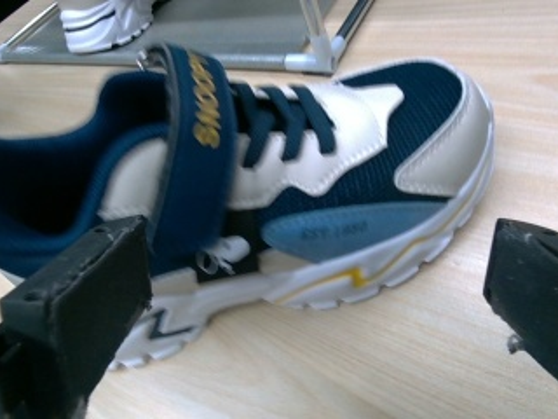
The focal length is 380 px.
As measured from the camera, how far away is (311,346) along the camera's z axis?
0.15 metres

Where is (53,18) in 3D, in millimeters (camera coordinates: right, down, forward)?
(-309, -262, 517)

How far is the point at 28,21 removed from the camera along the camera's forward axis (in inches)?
21.77

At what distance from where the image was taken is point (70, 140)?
13.5 cm

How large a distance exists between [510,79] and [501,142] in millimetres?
47

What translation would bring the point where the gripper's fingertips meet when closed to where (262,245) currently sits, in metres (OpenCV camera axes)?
(-0.015, 0.006, 0.018)

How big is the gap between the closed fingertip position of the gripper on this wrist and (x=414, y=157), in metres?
0.05

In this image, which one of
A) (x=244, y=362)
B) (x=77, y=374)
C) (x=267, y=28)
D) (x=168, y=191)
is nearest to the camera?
(x=77, y=374)

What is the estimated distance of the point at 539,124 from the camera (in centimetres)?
18.1

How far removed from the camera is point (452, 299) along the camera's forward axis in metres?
0.15

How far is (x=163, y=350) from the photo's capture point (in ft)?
0.55

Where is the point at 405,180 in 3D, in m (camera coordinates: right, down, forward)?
(0.045, -0.010, 0.135)

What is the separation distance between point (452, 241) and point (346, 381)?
73 mm

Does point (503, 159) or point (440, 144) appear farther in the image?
point (503, 159)

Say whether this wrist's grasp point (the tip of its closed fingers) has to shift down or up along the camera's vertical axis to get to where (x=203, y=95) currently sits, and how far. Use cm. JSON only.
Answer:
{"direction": "up", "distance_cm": 4.2}

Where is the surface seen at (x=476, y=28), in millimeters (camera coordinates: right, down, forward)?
(124, -113, 234)

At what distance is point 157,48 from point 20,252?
81 millimetres

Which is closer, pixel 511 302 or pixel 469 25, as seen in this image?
pixel 511 302

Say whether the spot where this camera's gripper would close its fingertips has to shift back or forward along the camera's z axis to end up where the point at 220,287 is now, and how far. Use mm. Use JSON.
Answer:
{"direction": "forward", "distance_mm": 35}

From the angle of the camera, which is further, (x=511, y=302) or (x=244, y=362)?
(x=244, y=362)

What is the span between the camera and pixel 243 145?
126 mm

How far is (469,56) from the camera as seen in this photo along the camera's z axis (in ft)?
0.73

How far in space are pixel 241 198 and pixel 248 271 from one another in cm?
2.7

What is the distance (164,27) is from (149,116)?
288mm

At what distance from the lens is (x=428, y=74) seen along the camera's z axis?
6.01 inches

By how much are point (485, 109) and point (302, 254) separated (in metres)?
0.09

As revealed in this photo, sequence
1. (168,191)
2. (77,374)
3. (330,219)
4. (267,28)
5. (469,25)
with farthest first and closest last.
(267,28) → (469,25) → (330,219) → (168,191) → (77,374)
